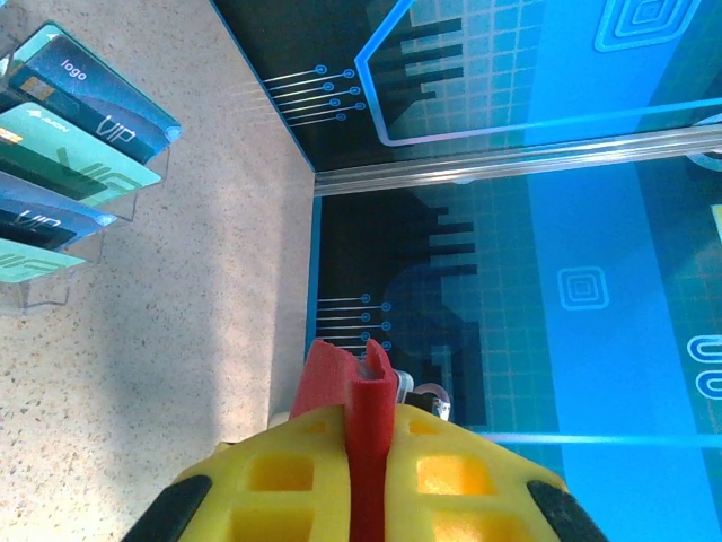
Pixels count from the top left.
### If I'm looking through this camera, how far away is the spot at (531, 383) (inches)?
28.6 in

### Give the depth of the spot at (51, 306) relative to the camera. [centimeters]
29.4 cm

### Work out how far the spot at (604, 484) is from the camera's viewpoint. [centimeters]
65.4 cm

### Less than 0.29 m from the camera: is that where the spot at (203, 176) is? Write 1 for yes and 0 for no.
0

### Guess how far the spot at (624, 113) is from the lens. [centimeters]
75.5 cm

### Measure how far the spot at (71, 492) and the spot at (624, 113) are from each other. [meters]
0.906 m

